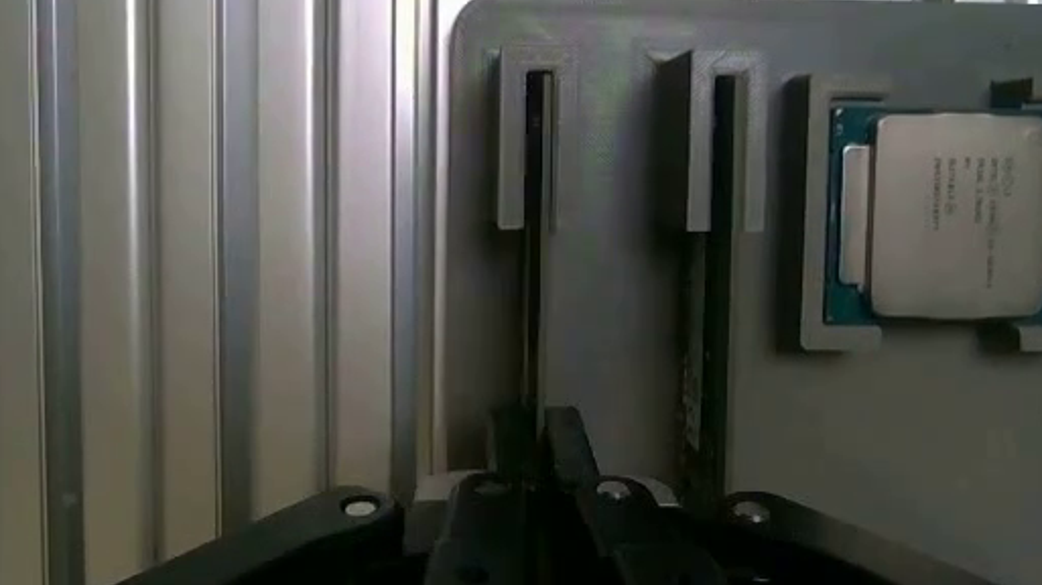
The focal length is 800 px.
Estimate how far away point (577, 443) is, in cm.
13.4
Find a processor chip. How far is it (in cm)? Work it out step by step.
Location: (961, 189)
Opposite edges: (960, 114), (960, 317)
Size in pixels = 317 − 114 = 203 px
Actual size ≈ 4.2 cm
Distance = focal length × actual size ÷ size in pixels = 800 × 4.2 ÷ 203 = 16.6 cm
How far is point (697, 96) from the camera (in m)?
0.152
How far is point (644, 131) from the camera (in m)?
0.175
